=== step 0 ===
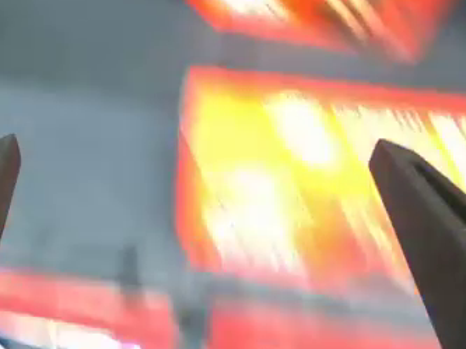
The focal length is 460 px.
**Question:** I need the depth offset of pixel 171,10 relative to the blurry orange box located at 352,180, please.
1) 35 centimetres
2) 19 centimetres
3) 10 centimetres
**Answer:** 2

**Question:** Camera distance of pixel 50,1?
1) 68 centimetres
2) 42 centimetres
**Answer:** 2

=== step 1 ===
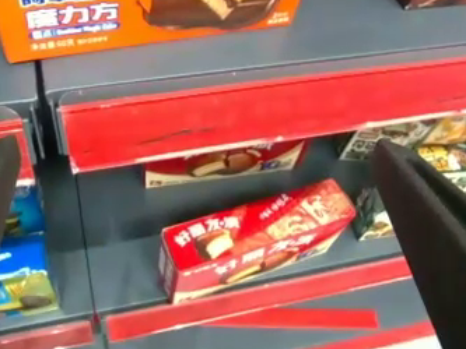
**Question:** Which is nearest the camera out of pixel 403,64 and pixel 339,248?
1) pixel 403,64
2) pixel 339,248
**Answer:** 1

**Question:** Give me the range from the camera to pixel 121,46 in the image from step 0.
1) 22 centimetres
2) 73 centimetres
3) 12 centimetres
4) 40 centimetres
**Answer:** 4

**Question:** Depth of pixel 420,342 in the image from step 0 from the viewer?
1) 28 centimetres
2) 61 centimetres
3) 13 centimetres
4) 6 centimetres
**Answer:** 1

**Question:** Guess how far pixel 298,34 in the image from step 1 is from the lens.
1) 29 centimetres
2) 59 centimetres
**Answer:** 1

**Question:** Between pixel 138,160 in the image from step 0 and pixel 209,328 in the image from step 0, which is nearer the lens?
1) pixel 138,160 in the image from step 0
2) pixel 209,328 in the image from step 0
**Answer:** 2

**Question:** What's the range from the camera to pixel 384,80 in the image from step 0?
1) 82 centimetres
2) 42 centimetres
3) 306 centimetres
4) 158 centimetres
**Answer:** 2

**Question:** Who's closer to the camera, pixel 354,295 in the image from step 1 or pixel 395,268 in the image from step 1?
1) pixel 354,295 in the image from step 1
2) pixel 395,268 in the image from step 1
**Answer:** 2

